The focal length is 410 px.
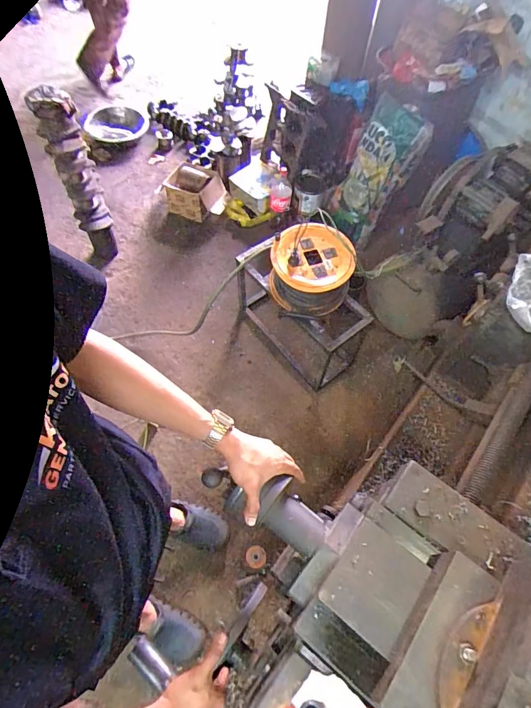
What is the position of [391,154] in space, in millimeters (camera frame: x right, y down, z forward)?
(526, -836, 1702)

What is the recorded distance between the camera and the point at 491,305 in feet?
3.36

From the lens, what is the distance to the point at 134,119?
225.4 centimetres

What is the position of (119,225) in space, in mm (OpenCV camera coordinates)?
(-725, -640, 2021)

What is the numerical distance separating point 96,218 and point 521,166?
1591 millimetres

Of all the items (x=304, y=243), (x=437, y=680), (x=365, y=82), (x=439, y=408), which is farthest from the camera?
(x=365, y=82)

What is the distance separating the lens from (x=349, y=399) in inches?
64.99

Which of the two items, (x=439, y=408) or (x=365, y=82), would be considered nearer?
(x=439, y=408)

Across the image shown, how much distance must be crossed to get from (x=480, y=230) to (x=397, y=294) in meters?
0.36

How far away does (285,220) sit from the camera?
195.2 cm

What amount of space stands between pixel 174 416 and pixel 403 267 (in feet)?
3.75

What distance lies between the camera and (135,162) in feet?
7.22

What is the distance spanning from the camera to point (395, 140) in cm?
170.6

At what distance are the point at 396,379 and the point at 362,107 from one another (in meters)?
1.18

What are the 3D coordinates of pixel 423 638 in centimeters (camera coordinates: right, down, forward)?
(19.5, 35.1, 50.3)

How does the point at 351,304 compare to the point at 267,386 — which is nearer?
the point at 351,304

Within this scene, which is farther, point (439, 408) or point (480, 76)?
point (480, 76)

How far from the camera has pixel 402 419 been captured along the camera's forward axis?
3.923 feet

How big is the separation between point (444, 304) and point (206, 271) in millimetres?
1090

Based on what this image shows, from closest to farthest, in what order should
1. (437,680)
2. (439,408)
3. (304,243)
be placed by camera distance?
1. (437,680)
2. (439,408)
3. (304,243)

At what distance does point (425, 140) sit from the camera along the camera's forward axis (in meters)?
1.69

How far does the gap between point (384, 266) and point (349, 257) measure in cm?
15.4

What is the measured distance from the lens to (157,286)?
6.287ft
